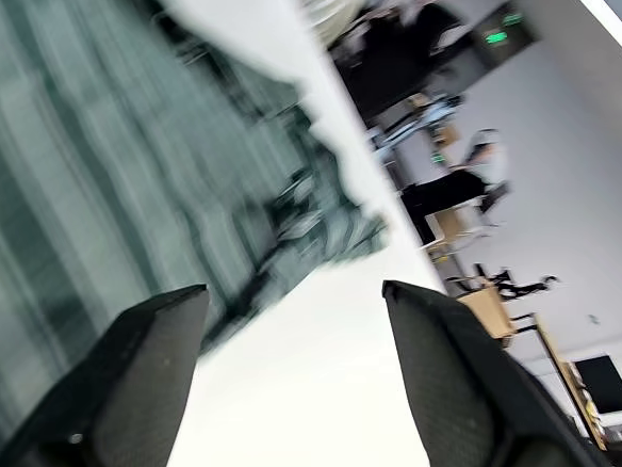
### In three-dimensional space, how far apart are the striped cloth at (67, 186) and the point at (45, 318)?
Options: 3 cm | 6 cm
6 cm

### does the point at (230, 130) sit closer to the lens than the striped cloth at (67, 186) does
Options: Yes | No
No

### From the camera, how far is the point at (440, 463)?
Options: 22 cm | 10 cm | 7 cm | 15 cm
7 cm

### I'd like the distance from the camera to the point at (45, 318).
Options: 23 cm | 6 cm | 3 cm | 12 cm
12 cm

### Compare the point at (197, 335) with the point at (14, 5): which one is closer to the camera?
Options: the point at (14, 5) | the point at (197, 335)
the point at (197, 335)

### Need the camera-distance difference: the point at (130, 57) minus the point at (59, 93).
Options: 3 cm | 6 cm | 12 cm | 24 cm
6 cm

